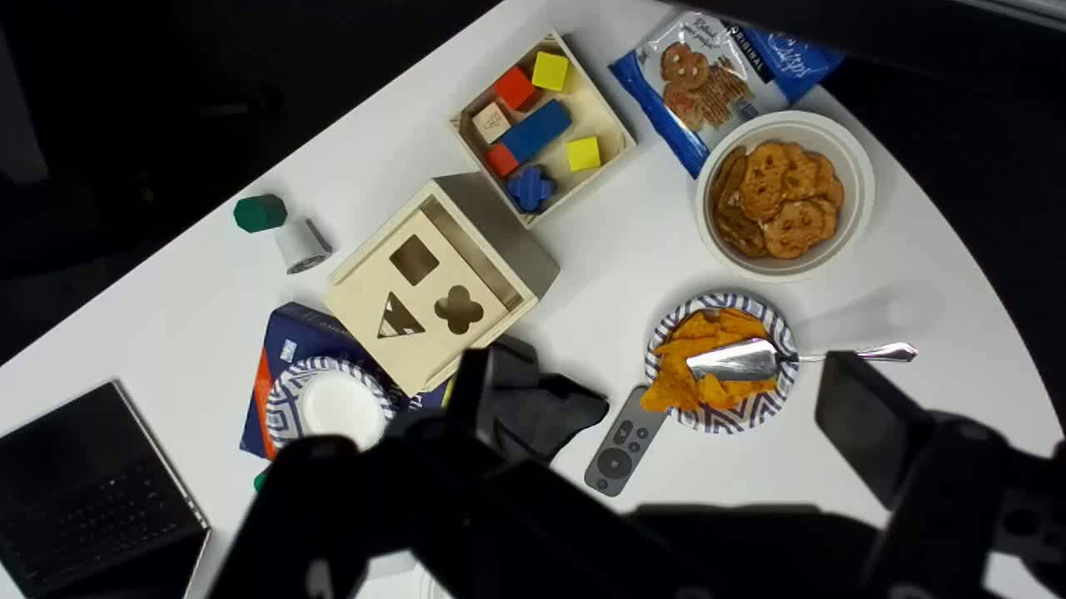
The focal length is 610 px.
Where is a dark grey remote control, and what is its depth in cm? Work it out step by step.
Pixel: (630, 433)
Edge pixels: (609, 430), (644, 451)
Span in the image = √((644 − 609)² + (451 − 430)²) = 41 px
Physical span ≈ 4.6 cm
Depth = focal length × physical span / span in the image = 610 × 4.6 / 41 = 68.4 cm
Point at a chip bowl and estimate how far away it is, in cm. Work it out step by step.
Pixel: (801, 127)
Edge pixels: (736, 129), (829, 260)
Span in the image = √((829 − 736)² + (260 − 129)²) = 161 px
Physical span ≈ 14.9 cm
Depth = focal length × physical span / span in the image = 610 × 14.9 / 161 = 56.5 cm
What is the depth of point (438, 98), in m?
0.63
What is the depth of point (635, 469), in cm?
70.4
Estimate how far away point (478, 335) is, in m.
0.55
